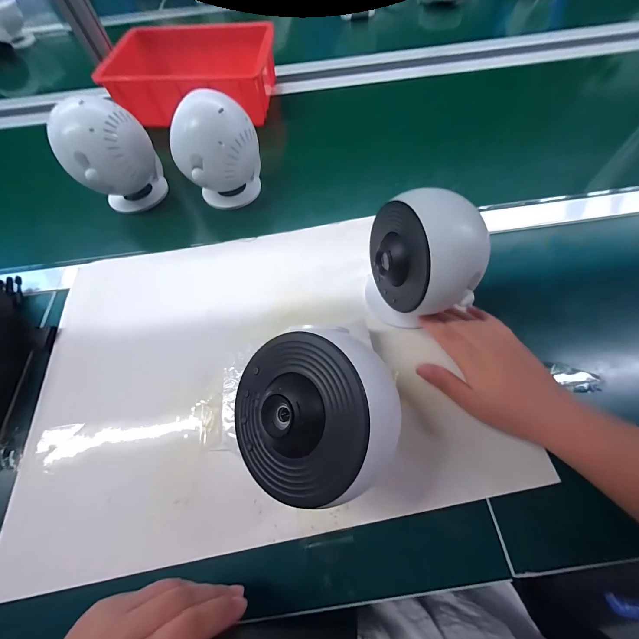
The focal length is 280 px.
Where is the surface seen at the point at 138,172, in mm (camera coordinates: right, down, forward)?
(-265, -216, 406)

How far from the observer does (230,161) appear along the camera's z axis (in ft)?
1.176

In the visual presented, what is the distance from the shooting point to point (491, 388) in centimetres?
23.6

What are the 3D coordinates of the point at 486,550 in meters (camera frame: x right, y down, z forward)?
(0.139, 0.192, 0.230)

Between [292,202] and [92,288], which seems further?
[292,202]

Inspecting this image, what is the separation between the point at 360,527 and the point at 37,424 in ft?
1.116

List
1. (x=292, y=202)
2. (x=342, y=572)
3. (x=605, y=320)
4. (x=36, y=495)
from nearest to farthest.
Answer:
(x=342, y=572)
(x=36, y=495)
(x=605, y=320)
(x=292, y=202)

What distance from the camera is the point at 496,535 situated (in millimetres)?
234

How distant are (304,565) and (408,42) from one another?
123.0cm

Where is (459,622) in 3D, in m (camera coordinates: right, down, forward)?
(0.111, 0.240, 0.219)

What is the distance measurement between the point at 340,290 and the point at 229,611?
29.8cm

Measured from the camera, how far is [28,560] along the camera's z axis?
23.7 cm

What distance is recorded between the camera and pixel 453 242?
0.742 feet

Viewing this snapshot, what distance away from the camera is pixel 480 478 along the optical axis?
25.1 cm

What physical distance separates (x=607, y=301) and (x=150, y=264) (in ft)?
1.880

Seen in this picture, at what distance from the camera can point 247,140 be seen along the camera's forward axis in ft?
1.202

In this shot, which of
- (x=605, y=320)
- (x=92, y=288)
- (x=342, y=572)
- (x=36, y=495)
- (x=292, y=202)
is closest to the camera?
(x=342, y=572)

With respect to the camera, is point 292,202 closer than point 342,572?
No

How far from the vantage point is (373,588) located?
22.1 cm

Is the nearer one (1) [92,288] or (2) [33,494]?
(2) [33,494]

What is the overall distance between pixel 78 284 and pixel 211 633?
0.400 m

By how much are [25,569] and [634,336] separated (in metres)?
0.630

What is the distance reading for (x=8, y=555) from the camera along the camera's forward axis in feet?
0.780
